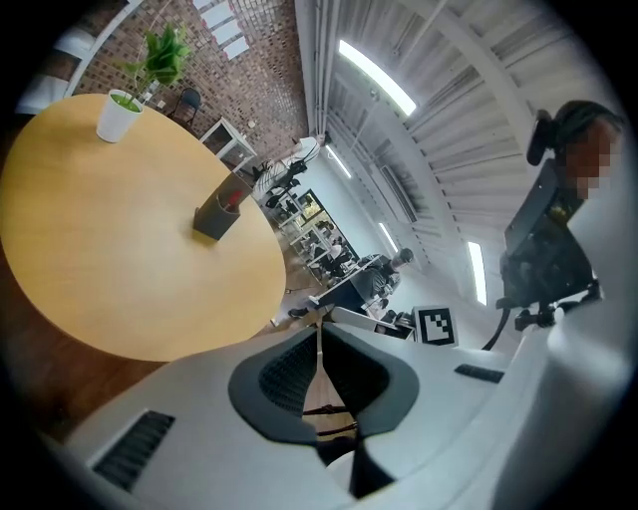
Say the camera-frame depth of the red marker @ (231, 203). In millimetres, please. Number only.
364

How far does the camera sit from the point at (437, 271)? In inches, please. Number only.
144.8

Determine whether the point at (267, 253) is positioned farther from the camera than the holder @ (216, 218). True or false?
True

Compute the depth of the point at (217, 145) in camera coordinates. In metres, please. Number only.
2.125

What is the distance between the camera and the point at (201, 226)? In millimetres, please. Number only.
321

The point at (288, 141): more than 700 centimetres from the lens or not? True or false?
False

